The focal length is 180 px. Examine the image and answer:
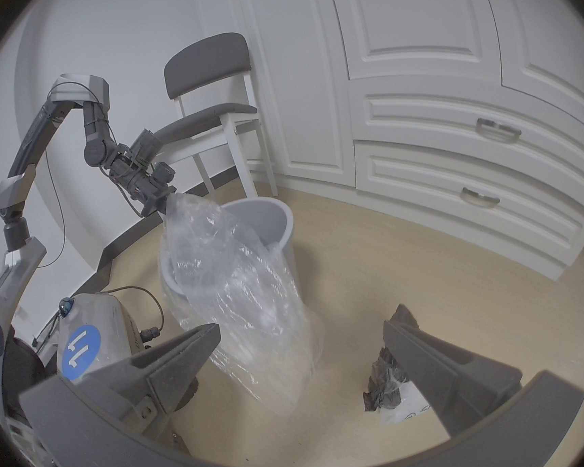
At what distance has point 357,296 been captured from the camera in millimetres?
386

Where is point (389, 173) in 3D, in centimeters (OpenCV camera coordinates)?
(30.2, -19.0, 49.0)

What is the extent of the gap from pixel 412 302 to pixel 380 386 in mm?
231

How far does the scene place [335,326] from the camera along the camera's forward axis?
1.126 ft

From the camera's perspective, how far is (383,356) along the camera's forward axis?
196mm

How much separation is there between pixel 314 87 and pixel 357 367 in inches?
30.26

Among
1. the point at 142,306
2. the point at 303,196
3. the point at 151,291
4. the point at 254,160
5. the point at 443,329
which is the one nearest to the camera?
the point at 443,329

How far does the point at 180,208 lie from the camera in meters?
0.26

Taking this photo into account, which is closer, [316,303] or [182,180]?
[316,303]

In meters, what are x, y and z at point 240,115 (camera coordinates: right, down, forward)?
(-0.150, -0.342, 0.446)

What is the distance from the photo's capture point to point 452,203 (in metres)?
0.39

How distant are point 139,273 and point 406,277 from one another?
1.04 metres

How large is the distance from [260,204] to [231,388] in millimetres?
381

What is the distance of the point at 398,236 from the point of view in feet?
1.65

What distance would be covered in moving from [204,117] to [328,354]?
0.58 metres

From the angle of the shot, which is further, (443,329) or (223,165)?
(223,165)

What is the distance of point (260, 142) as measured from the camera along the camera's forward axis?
2.385ft

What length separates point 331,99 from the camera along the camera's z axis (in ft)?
1.56

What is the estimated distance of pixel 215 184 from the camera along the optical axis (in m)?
1.22

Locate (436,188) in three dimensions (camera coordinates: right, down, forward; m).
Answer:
(0.409, -0.132, 0.404)

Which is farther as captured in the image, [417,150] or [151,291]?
[151,291]

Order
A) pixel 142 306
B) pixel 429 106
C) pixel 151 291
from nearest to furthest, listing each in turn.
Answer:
pixel 429 106
pixel 142 306
pixel 151 291

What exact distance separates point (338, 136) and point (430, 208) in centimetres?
38.2
